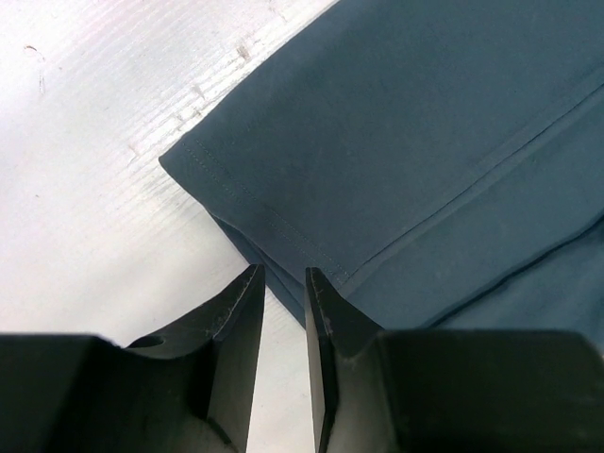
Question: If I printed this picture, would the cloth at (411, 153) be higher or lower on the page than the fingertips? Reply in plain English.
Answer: The cloth at (411, 153) is higher in the picture.

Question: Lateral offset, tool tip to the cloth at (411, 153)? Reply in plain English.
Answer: Just about 6.6 cm right.

